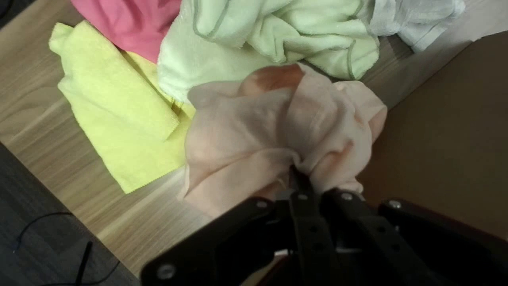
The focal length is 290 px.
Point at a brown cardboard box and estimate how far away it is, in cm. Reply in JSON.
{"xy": [438, 166], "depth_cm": 25.5}
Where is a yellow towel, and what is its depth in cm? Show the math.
Position in the image: (133, 121)
Opposite edges: (77, 121), (156, 71)
Size in the image = sqrt((156 - 77)**2 + (121 - 71)**2) = 93 px
Physical size ~ 12.2 cm
Depth = focal length * physical size / size in the image = 290 * 12.2 / 93 = 38.0 cm
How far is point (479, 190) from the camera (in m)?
0.205
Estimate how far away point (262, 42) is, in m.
0.335
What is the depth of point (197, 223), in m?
0.422
